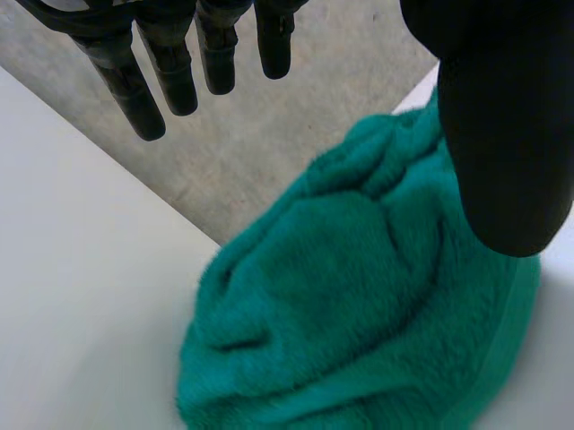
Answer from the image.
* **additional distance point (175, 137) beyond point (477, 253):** 12.4 in
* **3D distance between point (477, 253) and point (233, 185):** 14.7 in
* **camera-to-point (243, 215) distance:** 19.2 in
